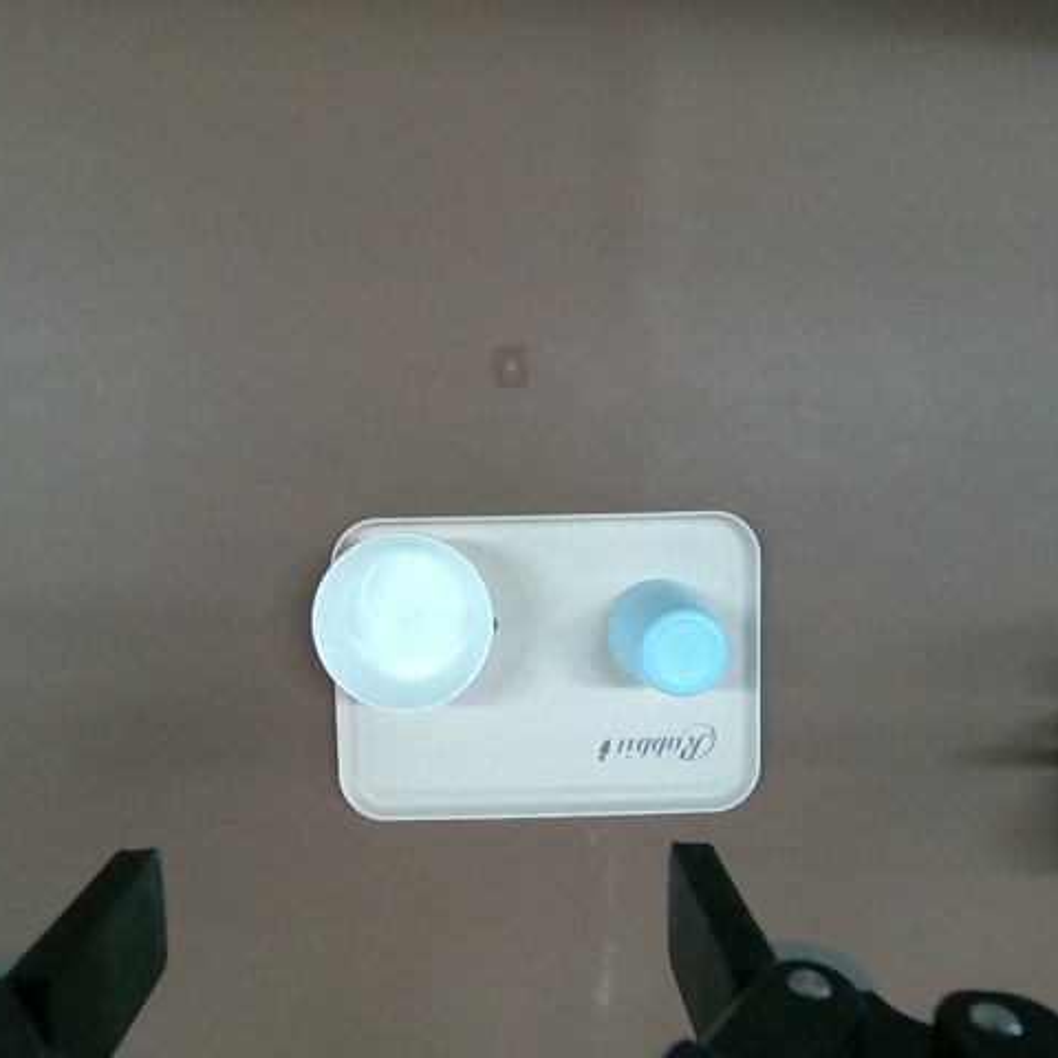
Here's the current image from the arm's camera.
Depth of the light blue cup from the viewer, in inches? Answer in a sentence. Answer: Looking through the camera, the light blue cup is about 20.8 inches away.
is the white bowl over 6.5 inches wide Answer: No
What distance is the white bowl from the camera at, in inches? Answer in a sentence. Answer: Seen from the camera, the white bowl lies at a depth of 23.5 inches.
